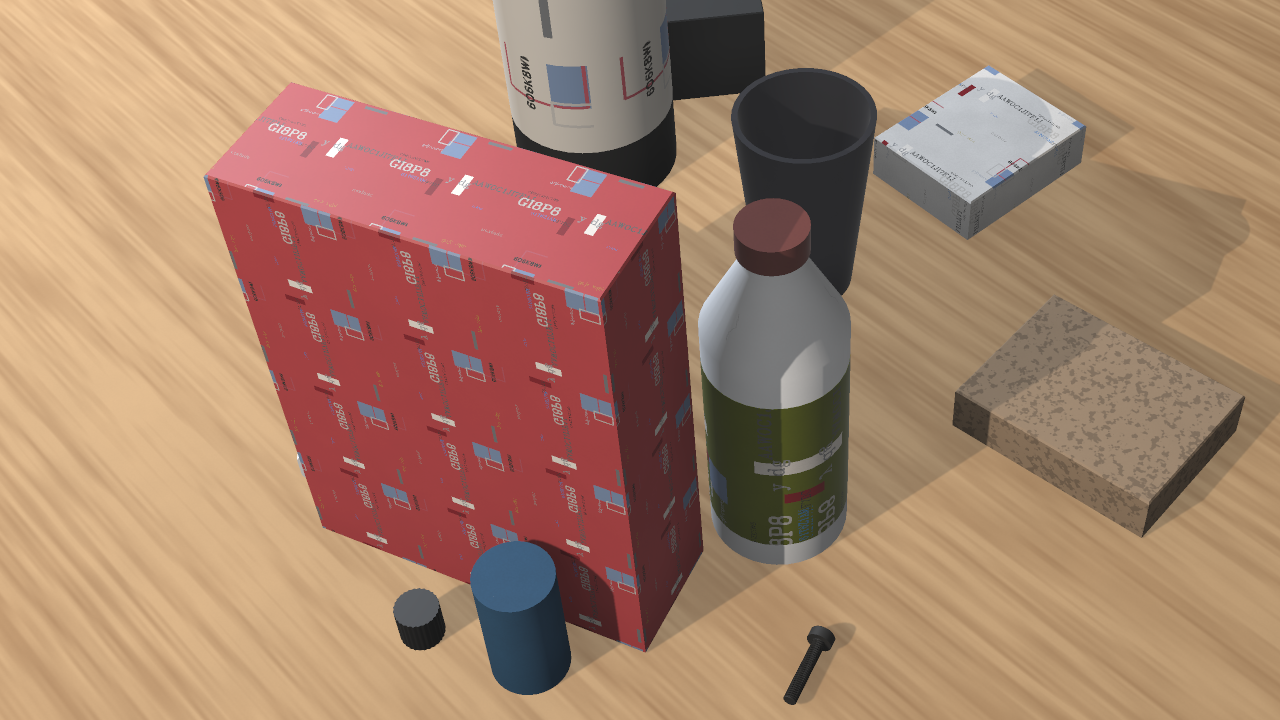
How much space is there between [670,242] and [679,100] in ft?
1.249

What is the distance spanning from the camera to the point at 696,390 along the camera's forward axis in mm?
882

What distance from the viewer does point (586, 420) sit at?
675mm

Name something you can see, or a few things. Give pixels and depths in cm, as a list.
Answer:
- box (1097, 413): 82.1 cm

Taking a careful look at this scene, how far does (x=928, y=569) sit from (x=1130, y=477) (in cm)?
9.8

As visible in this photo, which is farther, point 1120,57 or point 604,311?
point 1120,57

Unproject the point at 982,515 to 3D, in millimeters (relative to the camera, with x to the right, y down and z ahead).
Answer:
(156, 71, 820)

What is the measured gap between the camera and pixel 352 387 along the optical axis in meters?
0.737

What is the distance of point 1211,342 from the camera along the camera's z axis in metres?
0.879

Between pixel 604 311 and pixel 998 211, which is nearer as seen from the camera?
pixel 604 311

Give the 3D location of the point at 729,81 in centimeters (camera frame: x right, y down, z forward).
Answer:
(5.1, -15.8, 102.0)

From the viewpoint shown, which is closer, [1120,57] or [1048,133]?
[1048,133]

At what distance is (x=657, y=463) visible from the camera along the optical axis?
2.371 feet

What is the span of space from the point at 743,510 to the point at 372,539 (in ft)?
0.568

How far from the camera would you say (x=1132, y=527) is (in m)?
0.804

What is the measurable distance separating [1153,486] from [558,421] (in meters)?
0.280

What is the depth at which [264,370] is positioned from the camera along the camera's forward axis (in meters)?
0.912

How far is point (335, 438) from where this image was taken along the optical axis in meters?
0.774
